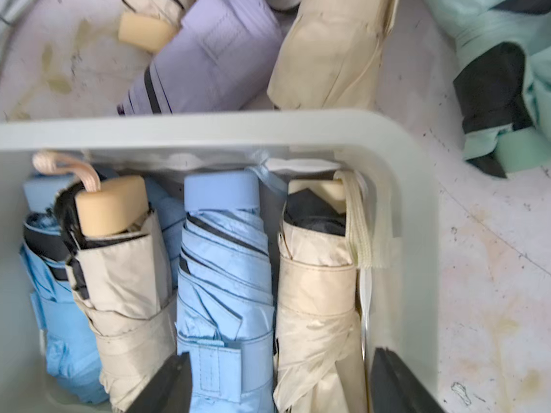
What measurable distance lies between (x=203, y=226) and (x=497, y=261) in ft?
0.695

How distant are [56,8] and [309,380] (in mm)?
365

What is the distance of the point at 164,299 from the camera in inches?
9.19

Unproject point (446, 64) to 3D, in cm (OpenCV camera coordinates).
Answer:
(12.6, -9.8, 23.4)

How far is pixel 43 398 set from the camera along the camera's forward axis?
0.276 m

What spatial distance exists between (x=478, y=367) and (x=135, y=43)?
1.160 ft

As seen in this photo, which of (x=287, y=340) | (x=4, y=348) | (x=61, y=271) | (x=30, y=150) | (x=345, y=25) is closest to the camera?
(x=30, y=150)

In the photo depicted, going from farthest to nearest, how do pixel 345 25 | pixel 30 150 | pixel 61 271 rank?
pixel 61 271, pixel 345 25, pixel 30 150

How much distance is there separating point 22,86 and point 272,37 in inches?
10.25

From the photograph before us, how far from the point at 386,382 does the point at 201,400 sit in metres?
0.156

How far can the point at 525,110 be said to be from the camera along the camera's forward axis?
0.193m

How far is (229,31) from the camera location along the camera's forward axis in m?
0.218

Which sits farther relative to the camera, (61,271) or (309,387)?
(61,271)

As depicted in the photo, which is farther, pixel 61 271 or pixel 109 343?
pixel 61 271

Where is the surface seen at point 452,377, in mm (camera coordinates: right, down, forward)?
(134, 120, 254)

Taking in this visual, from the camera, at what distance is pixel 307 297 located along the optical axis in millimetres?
204

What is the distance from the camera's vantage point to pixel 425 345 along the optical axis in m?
0.113

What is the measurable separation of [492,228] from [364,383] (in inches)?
5.52

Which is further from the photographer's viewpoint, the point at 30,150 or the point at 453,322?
the point at 453,322

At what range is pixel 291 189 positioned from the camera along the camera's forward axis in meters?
0.217

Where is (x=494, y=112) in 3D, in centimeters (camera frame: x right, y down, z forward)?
(13.6, -5.4, 19.7)

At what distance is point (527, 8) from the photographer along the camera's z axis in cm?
17.3

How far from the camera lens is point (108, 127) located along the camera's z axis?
131 mm
